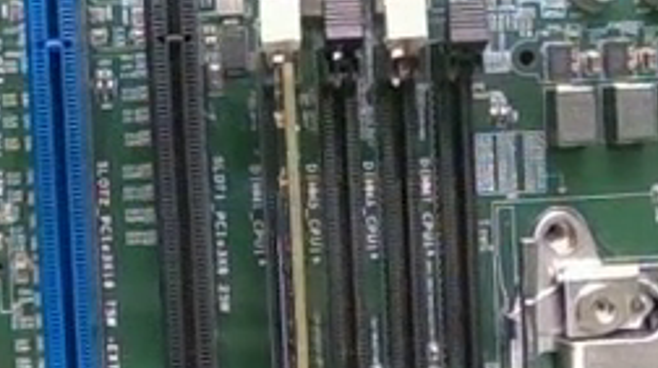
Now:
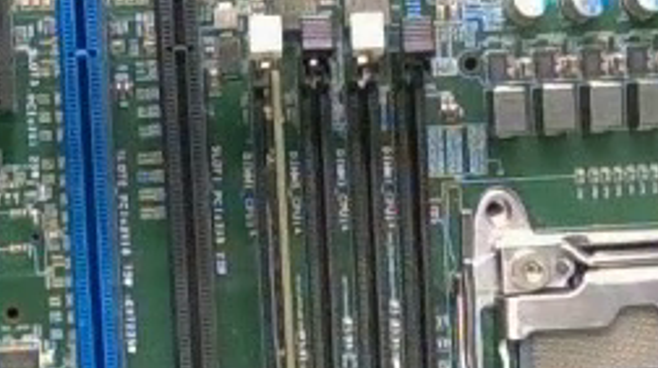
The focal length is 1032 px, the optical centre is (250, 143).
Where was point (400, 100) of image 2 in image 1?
[442, 101]
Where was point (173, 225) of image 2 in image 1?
[166, 253]
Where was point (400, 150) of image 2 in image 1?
[442, 161]
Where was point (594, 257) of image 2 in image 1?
out of view
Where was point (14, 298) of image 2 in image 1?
out of view
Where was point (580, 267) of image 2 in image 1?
out of view
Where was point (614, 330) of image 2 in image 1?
out of view
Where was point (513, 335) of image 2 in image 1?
out of view
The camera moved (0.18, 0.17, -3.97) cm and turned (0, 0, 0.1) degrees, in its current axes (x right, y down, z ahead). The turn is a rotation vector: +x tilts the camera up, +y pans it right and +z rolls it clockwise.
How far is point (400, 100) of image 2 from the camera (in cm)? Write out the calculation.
Same point in image 1: (442, 101)
Lens distortion: small
Corrected for the turn = (442, 101) rotated by (0, 0, -0.1) degrees = (442, 101)
Parallax in x = 442 - 400 = 42 px
Pixels from centre = 442 - 250 = 192 px
Depth = (focal length · move right - pixels from centre · move ahead) / parallax = (1032 · 0.18 - 192 · (-3.97)) / 42 = (185.76 - (-762.24)) / 42 = 948 / 42 = 22.6 cm
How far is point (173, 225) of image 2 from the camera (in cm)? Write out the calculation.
Same point in image 1: (166, 253)
Lens distortion: small
Corrected for the turn = (166, 253) rotated by (0, 0, -0.1) degrees = (166, 253)
Parallax in y = 253 - 225 = 28 px
Pixels from centre = 253 - 143 = 110 px
Depth = (focal length · move down - pixels from centre · move ahead) / parallax = (1032 · 0.17 - 110 · (-3.97)) / 28 = (175.44 - (-436.7)) / 28 = 612.14 / 28 = 21.9 cm
